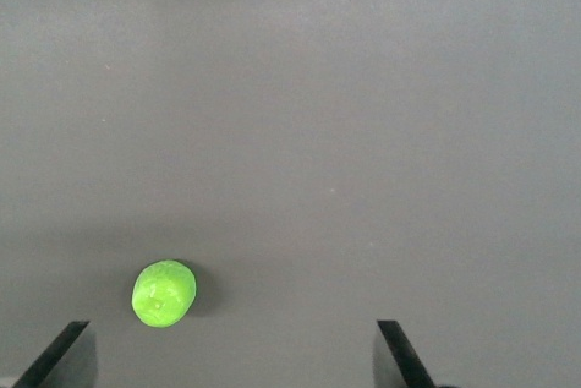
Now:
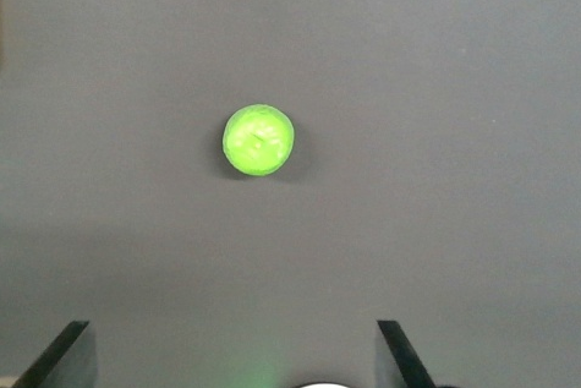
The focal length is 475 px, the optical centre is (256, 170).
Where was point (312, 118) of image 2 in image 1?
[212, 261]
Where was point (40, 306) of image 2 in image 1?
out of view
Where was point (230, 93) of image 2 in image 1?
[139, 250]
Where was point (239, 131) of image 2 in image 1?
[141, 294]
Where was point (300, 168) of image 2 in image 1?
[210, 303]
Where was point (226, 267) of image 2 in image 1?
out of view
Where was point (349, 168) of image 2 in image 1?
[252, 298]
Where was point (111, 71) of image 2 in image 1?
[38, 244]
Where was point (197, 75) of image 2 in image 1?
[109, 239]
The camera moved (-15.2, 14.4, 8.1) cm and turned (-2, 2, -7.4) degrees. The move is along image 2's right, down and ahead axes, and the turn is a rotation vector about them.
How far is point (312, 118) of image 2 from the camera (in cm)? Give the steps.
Match in image 1: (212, 261)
Lens distortion: small
Corrected for the turn = (212, 261) rotated by (2, -2, 7.4) degrees = (185, 237)
Parallax in x = 185 - 312 = -127 px
Pixels from centre = 185 - 256 = -71 px
Depth = (focal length * move right - pixels from centre * move ahead) / parallax = (475 * (-15.2) - (-71) * 8.1) / (-127) = (-7220 - (-575.1)) / (-127) = -6644.9 / (-127) = 52.3 cm
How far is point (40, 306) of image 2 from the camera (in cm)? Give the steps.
Match in image 1: out of view, so can't triangulate
Depth by eye: about 57.8 cm
